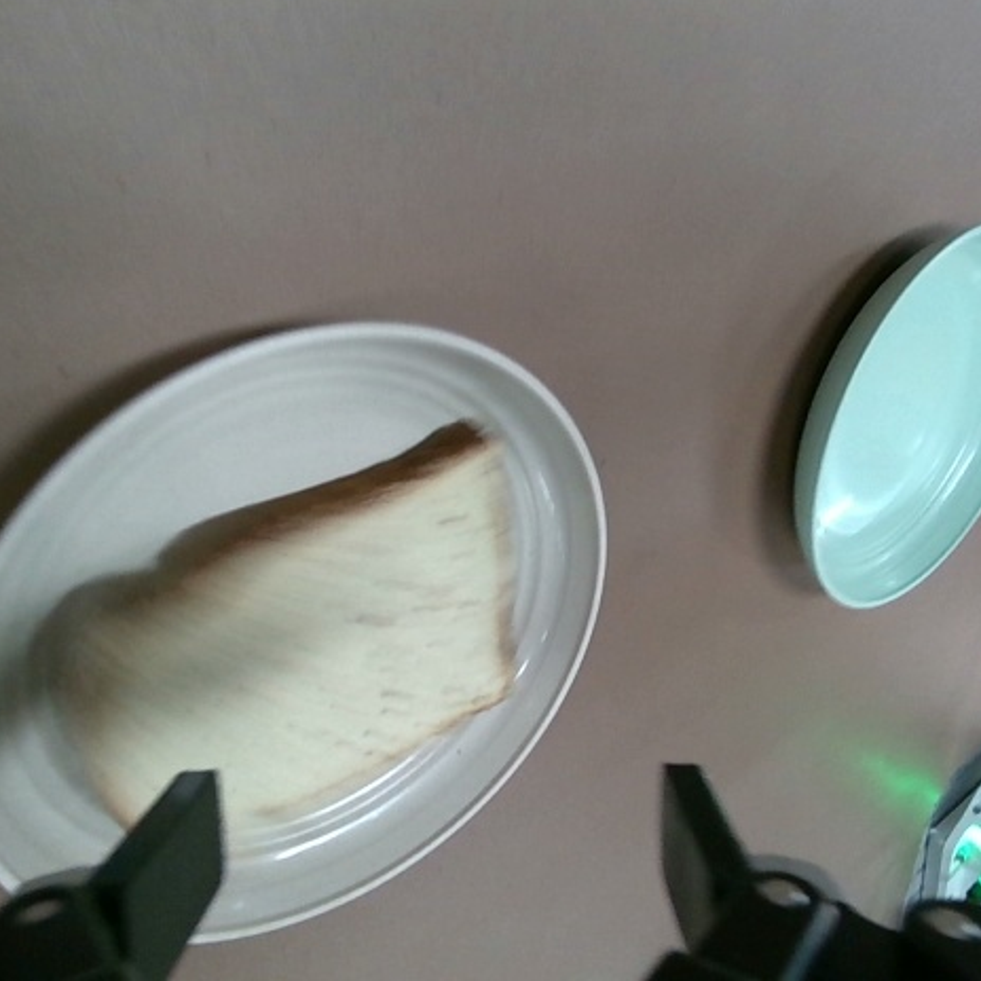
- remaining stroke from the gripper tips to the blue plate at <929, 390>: 27 cm
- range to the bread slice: 23 cm
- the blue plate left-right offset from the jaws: 24 cm to the right
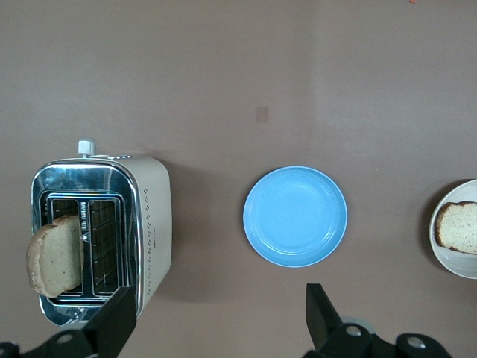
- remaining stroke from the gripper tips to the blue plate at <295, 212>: 40 cm
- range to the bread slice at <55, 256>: 38 cm
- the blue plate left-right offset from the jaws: 12 cm to the right
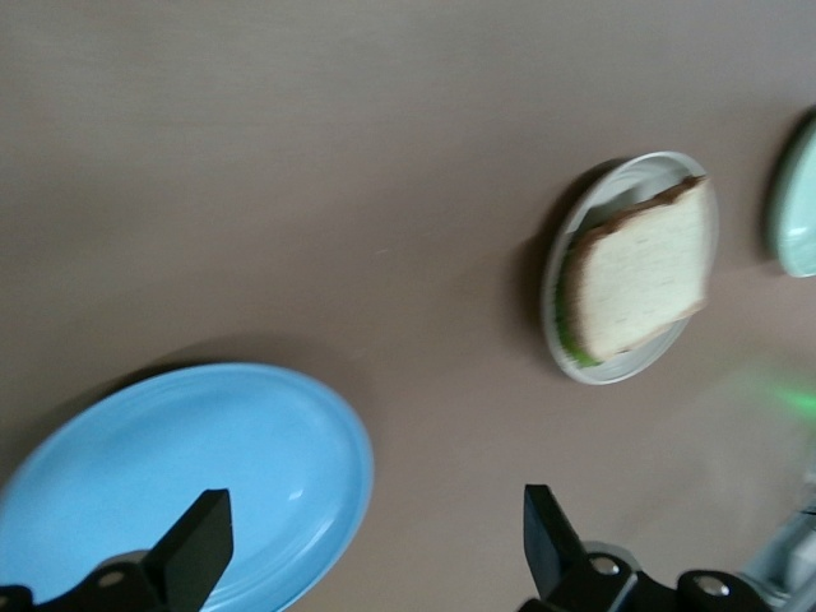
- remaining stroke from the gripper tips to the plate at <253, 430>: 13 cm
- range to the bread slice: 36 cm
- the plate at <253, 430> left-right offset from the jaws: 9 cm to the left
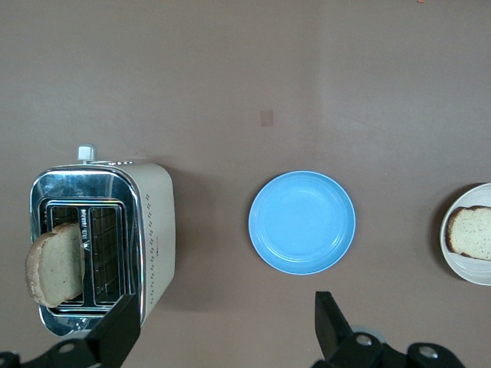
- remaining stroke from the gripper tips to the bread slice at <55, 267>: 21 cm
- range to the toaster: 39 cm
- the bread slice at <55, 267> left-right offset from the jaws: 24 cm to the left
